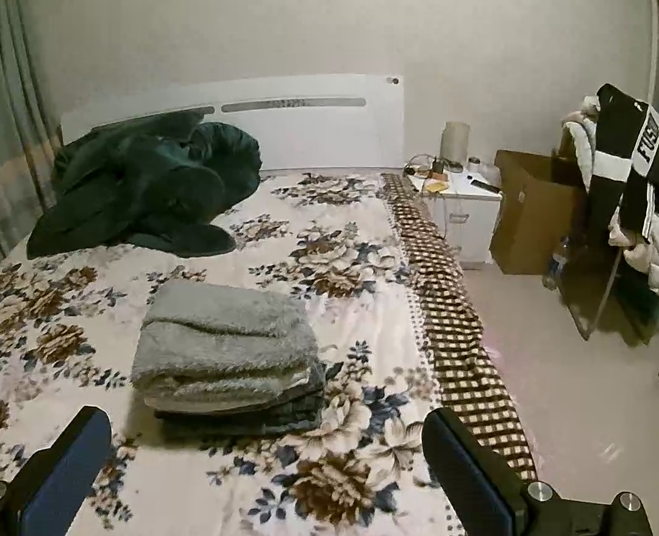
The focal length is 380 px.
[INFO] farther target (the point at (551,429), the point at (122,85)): point at (122,85)
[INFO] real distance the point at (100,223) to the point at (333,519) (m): 1.23
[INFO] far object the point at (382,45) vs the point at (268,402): point at (382,45)
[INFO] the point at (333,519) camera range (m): 0.53
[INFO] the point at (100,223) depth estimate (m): 1.18
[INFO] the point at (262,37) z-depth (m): 1.55
